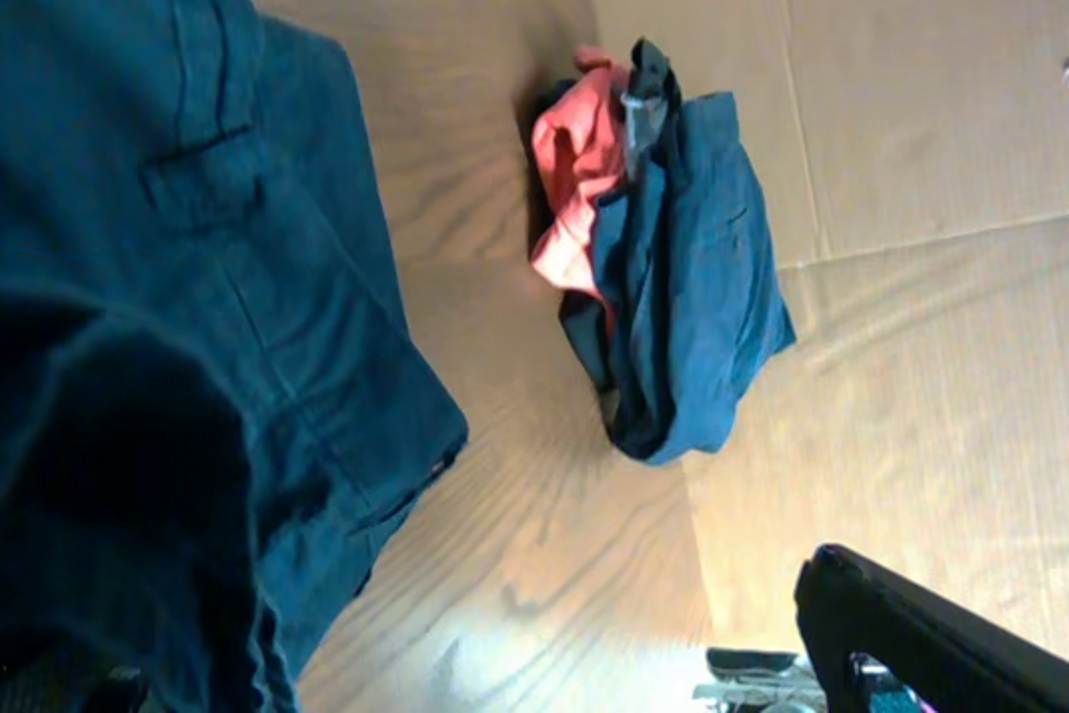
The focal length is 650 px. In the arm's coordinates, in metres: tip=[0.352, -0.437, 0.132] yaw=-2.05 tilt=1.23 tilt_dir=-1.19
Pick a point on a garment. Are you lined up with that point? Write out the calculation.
Garment: pixel (577, 139)
Where the gripper would land if it went straight down: (36, 576)
Gap right in the image ≈ 0.266 m
Gap up in the image ≈ 0.288 m
Image right, in the arm's axes = (cos(yaw), sin(yaw)) = (cos(-2.05), sin(-2.05)) = (-0.461, -0.887)
Image up, in the arm's axes = (-sin(yaw), cos(yaw)) = (0.887, -0.461)
Move = gap right × image right + gap up × image up = 0.266 × (-0.461, -0.887) + 0.288 × (0.887, -0.461) = (0.133, -0.369) m
Goal = tip + move = (0.352, -0.437) + (0.133, -0.369) = (0.485, -0.806) m
Length of the move = √(0.133² + (-0.369)²) = 0.392 m
Lined up (within 0.02 m)? 0.392 ≥ 0.02, so no
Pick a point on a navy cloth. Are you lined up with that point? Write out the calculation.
Navy cloth: pixel (683, 259)
Where the gripper would land if it went straight down: (36, 576)
Gap right in the image ≈ 0.313 m
Gap up in the image ≈ 0.203 m
Image right, in the arm's axes = (cos(yaw), sin(yaw)) = (cos(-2.05), sin(-2.05)) = (-0.461, -0.887)
Image up, in the arm's axes = (-sin(yaw), cos(yaw)) = (0.887, -0.461)
Move = gap right × image right + gap up × image up = 0.313 × (-0.461, -0.887) + 0.203 × (0.887, -0.461) = (0.036, -0.371) m
Goal = tip + move = (0.352, -0.437) + (0.036, -0.371) = (0.388, -0.808) m
Length of the move = √(0.036² + (-0.371)²) = 0.373 m
Lined up (within 0.02 m)? 0.373 ≥ 0.02, so no
